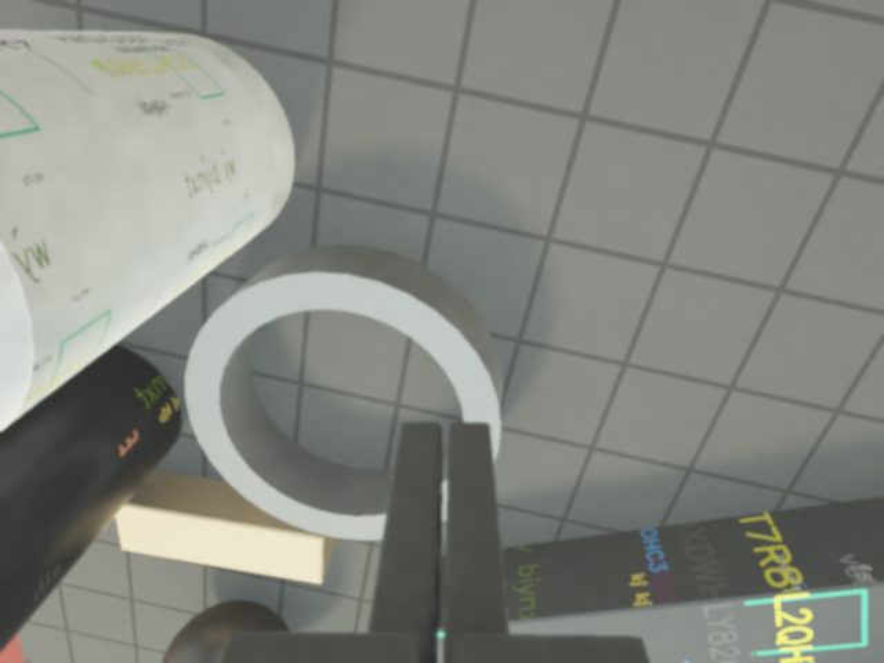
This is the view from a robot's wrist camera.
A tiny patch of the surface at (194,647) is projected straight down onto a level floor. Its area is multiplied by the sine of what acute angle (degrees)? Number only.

13

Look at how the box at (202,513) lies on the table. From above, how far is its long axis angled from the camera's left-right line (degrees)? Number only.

7

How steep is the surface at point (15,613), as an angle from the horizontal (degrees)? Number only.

90

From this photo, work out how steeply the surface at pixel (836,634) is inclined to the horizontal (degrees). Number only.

0

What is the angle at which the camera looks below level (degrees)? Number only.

63

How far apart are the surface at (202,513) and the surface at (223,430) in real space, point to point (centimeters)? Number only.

5

